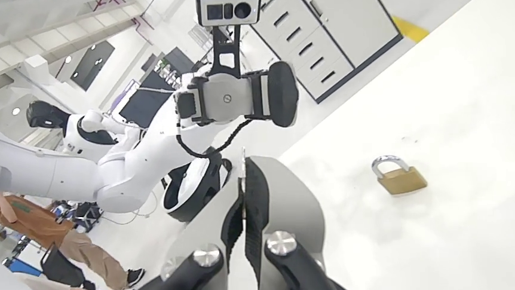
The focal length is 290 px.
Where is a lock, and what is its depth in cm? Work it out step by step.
Pixel: (398, 176)
Endpoints: (384, 188), (408, 165)
Size in the image = √((408 - 384)² + (188 - 165)²) = 33 px
Real size ≈ 4.0 cm
Distance = focal length × real size / size in the image = 290 × 4.0 / 33 = 35.2 cm
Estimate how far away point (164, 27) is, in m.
5.863
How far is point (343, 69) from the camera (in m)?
2.052
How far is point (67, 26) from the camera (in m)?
4.983
